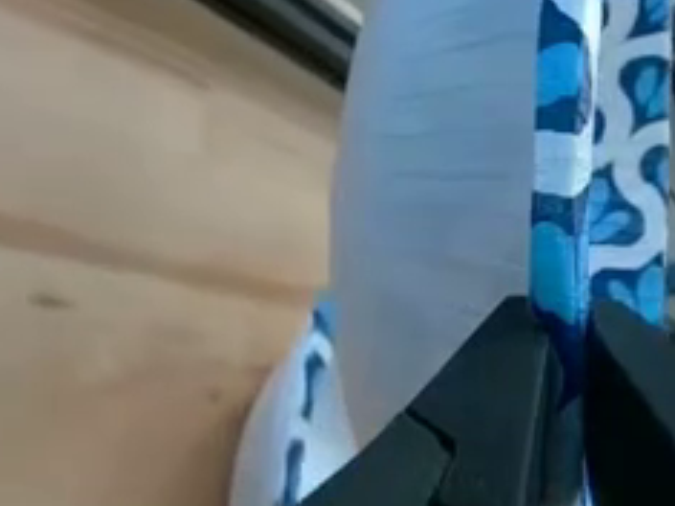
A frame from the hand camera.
Query: Where along the depth axis is the spot at (403,424), counting from the camera (mm)?
Result: about 75 millimetres
Query: Where along the depth axis is the spot at (47,93), counting from the camera (mm)?
Result: about 268 millimetres
Query: Tell me the distance from the viewpoint to the spot at (274,27). (in mm)
Result: about 358 millimetres
Query: Of the spot at (515,133) and the spot at (47,449), which sits deeper in the scene?
Result: the spot at (47,449)
Query: How far does the spot at (575,412) lie from the point of view of this shot (mm)?
Result: about 96 millimetres
Query: How far away does the spot at (529,257) sit from the point where this was shot (mm)?
Result: about 99 millimetres
